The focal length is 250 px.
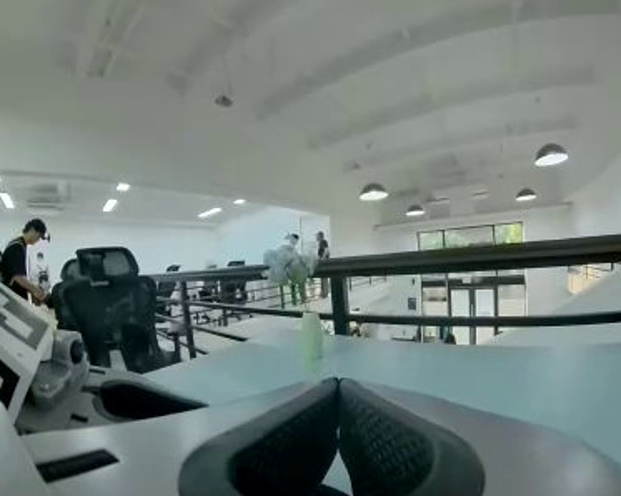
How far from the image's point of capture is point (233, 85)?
310.2 centimetres

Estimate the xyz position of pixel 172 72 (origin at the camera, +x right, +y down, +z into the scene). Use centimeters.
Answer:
(-171.9, -211.8, 257.1)

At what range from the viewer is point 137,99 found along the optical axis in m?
2.786

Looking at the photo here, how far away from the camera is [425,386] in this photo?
41.8 centimetres

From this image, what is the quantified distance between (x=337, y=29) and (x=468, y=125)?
112.15 inches

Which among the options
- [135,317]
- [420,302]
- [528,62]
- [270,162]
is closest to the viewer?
[135,317]

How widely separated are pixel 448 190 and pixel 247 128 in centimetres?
463.8

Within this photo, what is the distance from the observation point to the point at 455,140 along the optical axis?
4037 millimetres

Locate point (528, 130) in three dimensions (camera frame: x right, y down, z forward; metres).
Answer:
(3.822, -2.185, 3.302)

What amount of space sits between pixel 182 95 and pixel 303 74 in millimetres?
1658

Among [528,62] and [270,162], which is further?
[270,162]

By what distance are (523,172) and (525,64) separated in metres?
3.146

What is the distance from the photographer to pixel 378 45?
2457 millimetres

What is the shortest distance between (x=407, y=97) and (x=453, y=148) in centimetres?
156.7

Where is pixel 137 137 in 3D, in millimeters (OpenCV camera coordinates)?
(-2683, -1695, 3385)

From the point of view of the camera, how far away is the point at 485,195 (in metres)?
5.012

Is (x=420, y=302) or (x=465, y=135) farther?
(x=420, y=302)

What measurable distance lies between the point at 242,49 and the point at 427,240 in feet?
18.913

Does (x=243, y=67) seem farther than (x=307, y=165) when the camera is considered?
No

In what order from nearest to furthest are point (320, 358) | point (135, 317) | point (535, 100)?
point (320, 358), point (135, 317), point (535, 100)

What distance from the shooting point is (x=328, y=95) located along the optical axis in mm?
3426

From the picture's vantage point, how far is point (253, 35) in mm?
2318

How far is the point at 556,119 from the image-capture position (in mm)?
2828
